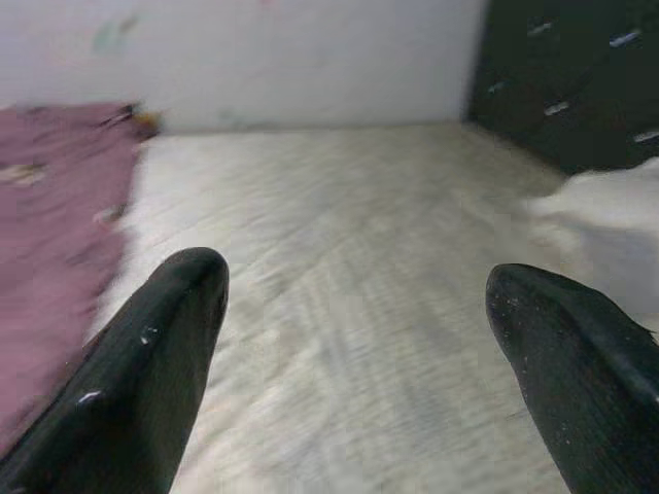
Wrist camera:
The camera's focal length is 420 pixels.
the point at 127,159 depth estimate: 108.4 centimetres
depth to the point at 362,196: 99.9 centimetres
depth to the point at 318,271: 74.5 centimetres
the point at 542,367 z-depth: 7.9 centimetres
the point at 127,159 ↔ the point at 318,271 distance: 67.3 centimetres
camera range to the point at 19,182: 92.3 centimetres
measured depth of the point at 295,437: 47.8 centimetres
